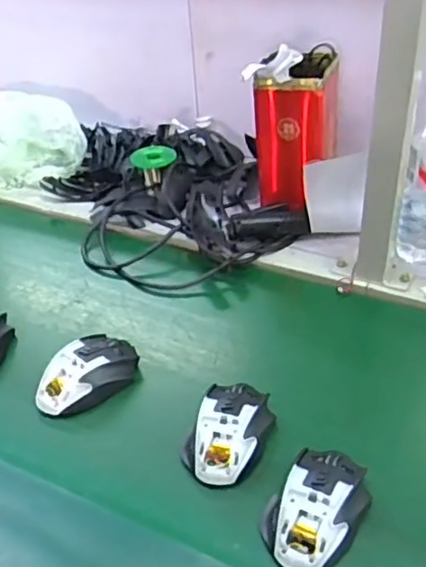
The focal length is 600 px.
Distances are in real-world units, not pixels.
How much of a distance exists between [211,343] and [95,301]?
17.4 cm

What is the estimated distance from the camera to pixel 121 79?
3.758 feet

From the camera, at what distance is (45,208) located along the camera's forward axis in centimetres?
100.2

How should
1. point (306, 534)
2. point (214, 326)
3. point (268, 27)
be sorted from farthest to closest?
point (268, 27), point (214, 326), point (306, 534)

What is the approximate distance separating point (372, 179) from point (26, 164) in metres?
0.607

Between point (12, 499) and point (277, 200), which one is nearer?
point (12, 499)

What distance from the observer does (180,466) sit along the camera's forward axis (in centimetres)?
55.3

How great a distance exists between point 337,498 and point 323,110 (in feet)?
1.771

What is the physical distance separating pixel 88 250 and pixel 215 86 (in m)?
0.380

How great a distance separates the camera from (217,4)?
3.200 ft

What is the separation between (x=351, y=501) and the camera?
1.578 ft

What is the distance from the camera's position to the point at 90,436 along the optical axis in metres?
0.601

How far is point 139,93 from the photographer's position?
113.8 centimetres

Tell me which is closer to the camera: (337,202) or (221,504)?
(221,504)

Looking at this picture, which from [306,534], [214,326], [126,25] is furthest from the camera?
[126,25]

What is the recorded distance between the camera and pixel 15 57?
1.256 meters

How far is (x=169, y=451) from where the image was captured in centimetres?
57.3

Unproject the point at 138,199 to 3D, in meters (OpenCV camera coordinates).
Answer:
(-0.113, -0.126, 0.942)

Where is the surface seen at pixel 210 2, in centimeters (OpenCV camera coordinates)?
(-0.3, -42.8, 97.8)

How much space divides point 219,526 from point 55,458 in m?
0.179

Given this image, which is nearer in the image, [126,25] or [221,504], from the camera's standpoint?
[221,504]

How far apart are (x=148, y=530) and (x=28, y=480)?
12.8 centimetres

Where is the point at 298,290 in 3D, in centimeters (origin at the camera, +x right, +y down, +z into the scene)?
(11.1, 1.0, 78.3)
